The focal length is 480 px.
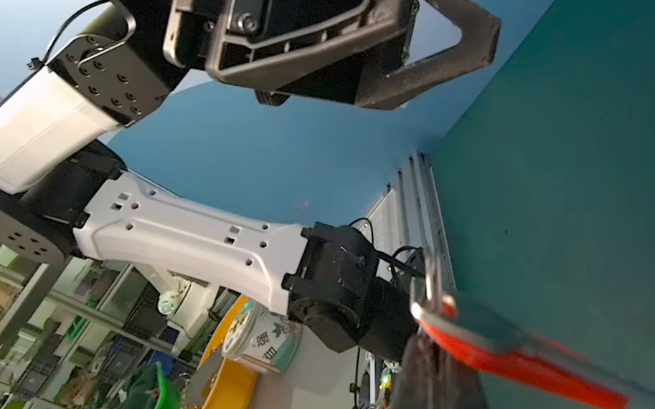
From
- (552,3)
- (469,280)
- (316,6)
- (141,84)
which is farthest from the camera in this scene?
(552,3)

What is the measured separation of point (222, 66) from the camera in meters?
0.166

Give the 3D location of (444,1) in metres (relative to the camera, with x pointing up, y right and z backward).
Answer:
(0.060, 0.036, -0.142)

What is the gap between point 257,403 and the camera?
0.865 m

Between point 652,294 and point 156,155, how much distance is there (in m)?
0.713

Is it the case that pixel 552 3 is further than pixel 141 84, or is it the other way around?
pixel 552 3

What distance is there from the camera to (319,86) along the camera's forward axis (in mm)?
181

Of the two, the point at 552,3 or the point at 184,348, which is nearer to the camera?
the point at 552,3

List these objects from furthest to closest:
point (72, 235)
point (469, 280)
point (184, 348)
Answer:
point (184, 348), point (469, 280), point (72, 235)

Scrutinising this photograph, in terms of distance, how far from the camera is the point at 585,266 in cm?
36.4

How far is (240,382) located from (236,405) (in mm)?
27

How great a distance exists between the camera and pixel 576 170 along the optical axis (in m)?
0.416

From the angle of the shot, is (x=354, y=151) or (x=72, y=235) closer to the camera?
(x=72, y=235)

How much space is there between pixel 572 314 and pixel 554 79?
10.52 inches

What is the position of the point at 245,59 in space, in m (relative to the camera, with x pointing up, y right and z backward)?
(0.046, -0.027, -0.166)

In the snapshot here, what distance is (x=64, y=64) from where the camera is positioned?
12.69 inches

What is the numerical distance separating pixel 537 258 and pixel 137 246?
33.8 cm

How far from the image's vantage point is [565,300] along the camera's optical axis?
0.371m

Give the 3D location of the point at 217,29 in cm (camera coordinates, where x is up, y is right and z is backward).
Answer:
(5.6, -3.7, -16.7)

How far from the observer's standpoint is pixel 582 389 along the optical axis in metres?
0.083

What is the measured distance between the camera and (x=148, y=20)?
26.2cm

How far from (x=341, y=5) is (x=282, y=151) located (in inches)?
25.83

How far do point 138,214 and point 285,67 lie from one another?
337 millimetres
